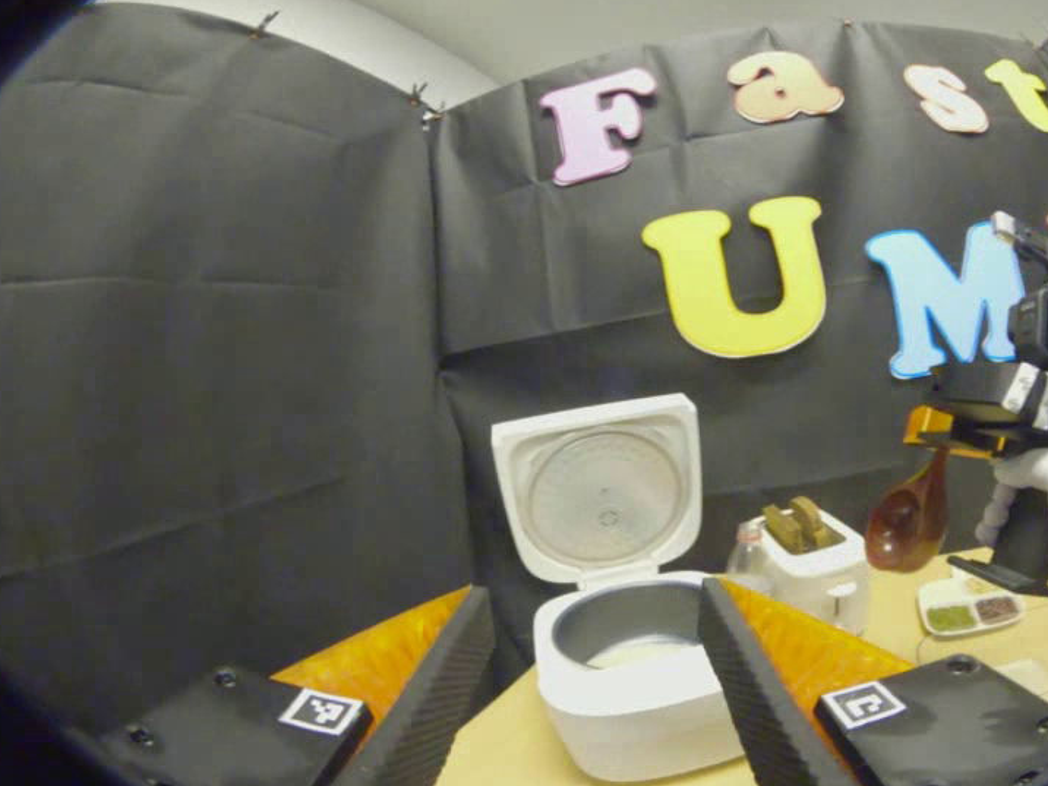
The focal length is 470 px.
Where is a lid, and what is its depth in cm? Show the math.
Location: (596, 464)
Endpoints: (504, 505), (699, 477)
Apparent span = √((699 - 504)² + (505 - 477)²) = 197 px
True span ≈ 26.2 cm
Distance = focal length × true span / apparent span = 470 × 26.2 / 197 = 62.5 cm
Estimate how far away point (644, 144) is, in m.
0.94
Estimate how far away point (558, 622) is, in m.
0.52
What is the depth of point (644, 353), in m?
0.94
